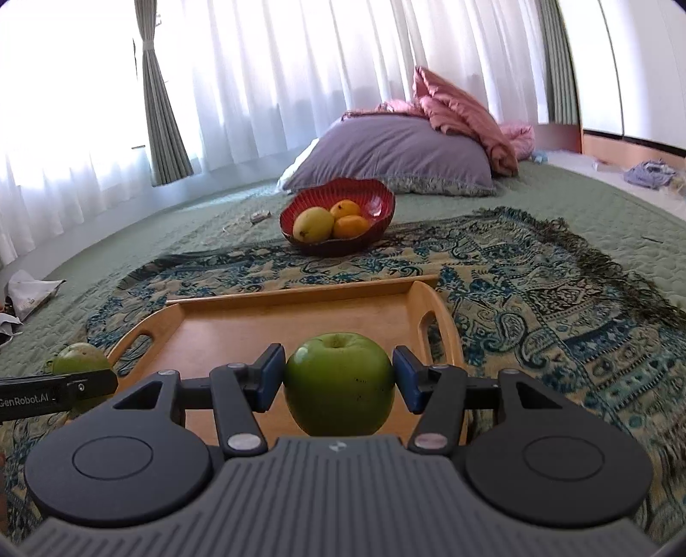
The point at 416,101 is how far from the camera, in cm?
105.0 centimeters
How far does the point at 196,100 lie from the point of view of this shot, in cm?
149.3 centimeters
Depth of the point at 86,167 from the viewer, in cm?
108.3 centimeters
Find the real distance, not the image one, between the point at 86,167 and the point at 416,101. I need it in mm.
1470 millimeters
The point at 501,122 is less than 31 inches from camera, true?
no
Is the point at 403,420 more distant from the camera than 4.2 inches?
yes
